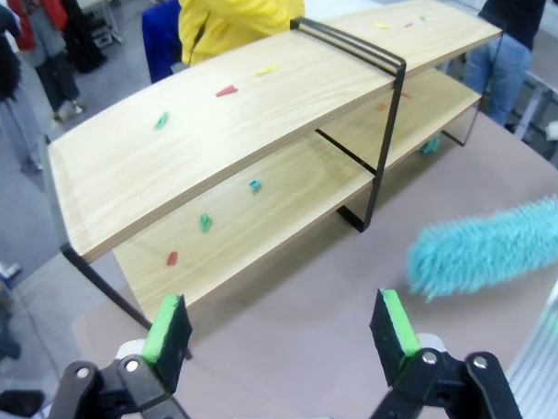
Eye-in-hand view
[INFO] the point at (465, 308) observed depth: 0.531 metres.
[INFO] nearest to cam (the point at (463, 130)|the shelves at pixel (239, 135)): The shelves at pixel (239, 135).
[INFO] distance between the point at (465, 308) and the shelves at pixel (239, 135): 0.507 metres.
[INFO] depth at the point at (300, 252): 0.626 metres.
